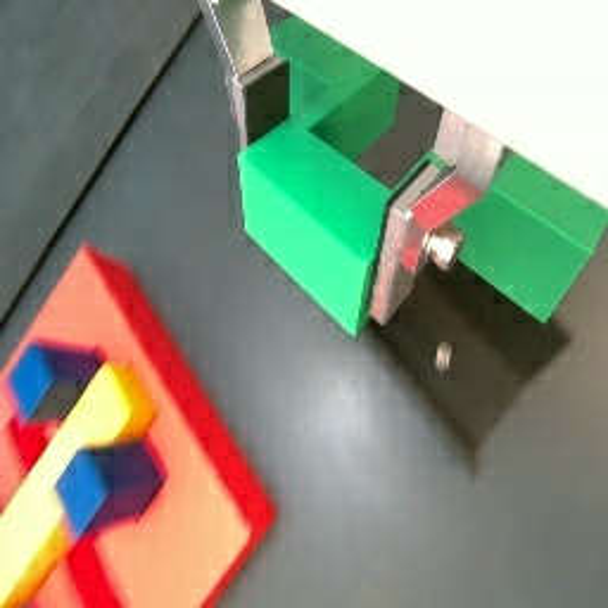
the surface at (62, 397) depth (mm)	251
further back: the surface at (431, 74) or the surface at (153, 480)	surface at (153, 480)
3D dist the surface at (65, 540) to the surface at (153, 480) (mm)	89
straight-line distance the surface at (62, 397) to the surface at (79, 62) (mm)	253
